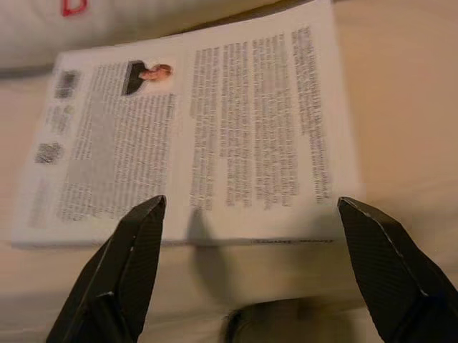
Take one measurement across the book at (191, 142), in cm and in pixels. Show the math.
True span: about 19.5 cm
Opposite edges: (24, 171), (349, 115)
Span in pixels = sqrt((349 - 24)^2 + (171 - 115)^2) = 330 px
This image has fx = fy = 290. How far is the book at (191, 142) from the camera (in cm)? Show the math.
Distance from the camera = focal length * true span / span in pixels = 290 * 19.5 / 330 = 17.1 cm
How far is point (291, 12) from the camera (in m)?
0.186
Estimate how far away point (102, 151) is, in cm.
17.3
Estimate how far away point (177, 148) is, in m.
0.162
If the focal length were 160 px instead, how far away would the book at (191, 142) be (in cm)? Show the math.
Distance from the camera = focal length * true span / span in pixels = 160 * 19.5 / 330 = 9.5 cm
